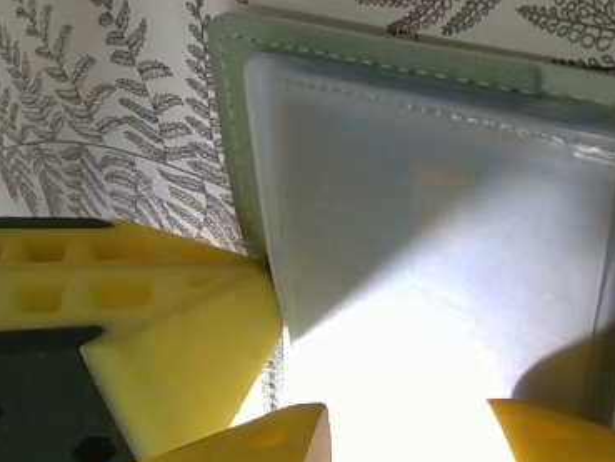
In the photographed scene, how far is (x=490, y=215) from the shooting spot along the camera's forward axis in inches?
3.15

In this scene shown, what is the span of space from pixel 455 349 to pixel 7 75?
0.150 metres

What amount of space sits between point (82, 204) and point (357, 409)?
104 mm

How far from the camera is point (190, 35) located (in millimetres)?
124

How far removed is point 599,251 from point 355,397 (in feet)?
0.198

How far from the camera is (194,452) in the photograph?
80mm

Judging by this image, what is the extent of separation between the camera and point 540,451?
7.3 cm

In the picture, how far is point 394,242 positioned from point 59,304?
0.184 feet

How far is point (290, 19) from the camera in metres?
0.105

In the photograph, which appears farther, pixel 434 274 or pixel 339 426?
pixel 339 426

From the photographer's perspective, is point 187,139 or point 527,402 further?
point 187,139

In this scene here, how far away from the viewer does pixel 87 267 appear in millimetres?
122

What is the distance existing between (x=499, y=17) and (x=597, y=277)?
0.035m

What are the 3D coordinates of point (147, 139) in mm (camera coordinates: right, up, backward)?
(-35, 21, -150)

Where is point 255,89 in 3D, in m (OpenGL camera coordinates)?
(-0.008, 0.022, -0.100)

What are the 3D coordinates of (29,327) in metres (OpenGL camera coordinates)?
(-0.040, -0.014, -0.103)

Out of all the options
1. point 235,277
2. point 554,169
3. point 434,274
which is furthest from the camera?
point 235,277

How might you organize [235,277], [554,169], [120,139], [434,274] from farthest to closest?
[120,139]
[235,277]
[434,274]
[554,169]

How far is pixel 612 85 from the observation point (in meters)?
0.071

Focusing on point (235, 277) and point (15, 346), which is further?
point (235, 277)

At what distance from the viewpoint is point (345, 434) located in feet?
0.418

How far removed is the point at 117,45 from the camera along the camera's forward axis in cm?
14.3
